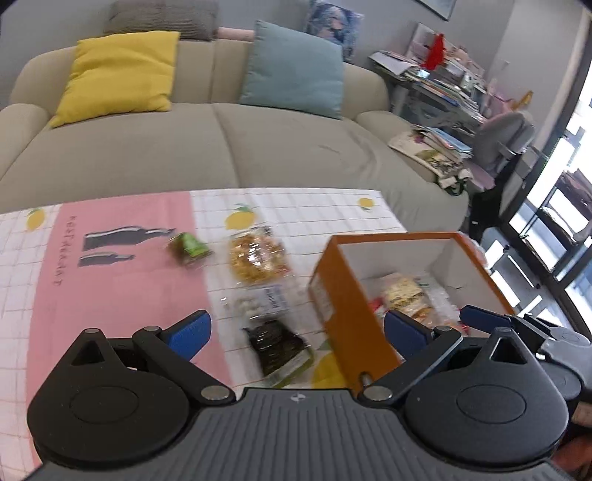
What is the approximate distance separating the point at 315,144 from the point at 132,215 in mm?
607

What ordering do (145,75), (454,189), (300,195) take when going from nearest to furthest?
(300,195)
(145,75)
(454,189)

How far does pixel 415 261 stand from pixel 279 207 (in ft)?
0.98

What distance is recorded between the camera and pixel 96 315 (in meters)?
0.30

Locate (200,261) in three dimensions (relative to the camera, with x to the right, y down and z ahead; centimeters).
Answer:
(-15.4, 2.2, 42.2)

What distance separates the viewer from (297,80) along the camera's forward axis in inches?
39.76

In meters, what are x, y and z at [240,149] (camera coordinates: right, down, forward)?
(-0.161, -0.279, 0.738)

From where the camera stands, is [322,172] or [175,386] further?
[322,172]

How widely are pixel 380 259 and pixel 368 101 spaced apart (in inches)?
48.86

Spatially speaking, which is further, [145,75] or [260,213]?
[145,75]

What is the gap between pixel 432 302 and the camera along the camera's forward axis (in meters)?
0.48

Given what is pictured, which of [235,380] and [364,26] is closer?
[235,380]

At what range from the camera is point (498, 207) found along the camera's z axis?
3.780ft

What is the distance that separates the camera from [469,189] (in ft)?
3.88

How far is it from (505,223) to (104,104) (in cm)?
274.1

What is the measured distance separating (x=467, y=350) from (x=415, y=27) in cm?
198.4

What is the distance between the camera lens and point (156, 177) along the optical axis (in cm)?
55.2

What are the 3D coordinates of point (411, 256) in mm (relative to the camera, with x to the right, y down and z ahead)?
(214, 17, 481)

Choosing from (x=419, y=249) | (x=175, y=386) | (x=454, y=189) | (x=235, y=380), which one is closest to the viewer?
(x=175, y=386)

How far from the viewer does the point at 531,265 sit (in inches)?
62.00

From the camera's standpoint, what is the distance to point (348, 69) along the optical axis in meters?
1.22

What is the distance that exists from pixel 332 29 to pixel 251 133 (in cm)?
86.0

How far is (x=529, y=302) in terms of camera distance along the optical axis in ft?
5.03
